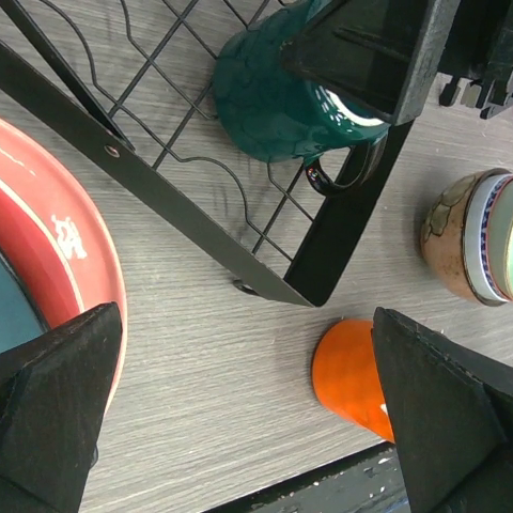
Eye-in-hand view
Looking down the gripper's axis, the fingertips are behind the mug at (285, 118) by 14.4 cm.
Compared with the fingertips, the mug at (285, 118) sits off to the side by 2.2 cm right.
